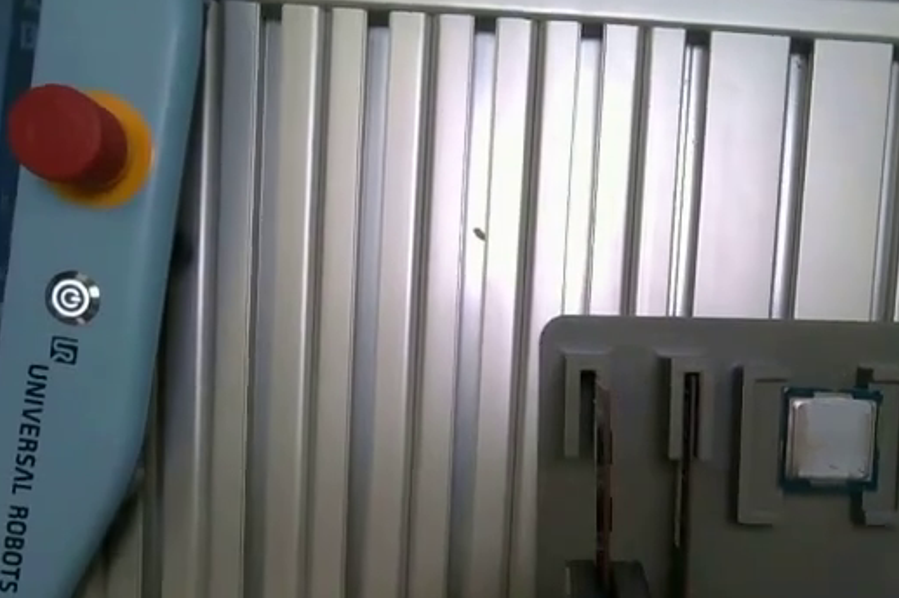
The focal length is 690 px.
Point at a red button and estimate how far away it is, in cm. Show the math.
Location: (66, 138)
Opposite edges: (55, 182), (79, 91)
Span in the image = √((79 - 55)² + (182 - 91)²) = 94 px
Actual span ≈ 2.8 cm
Distance = focal length × actual span / span in the image = 690 × 2.8 / 94 = 20.6 cm
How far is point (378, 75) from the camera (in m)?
0.255
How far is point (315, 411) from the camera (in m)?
0.262
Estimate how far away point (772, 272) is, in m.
0.261
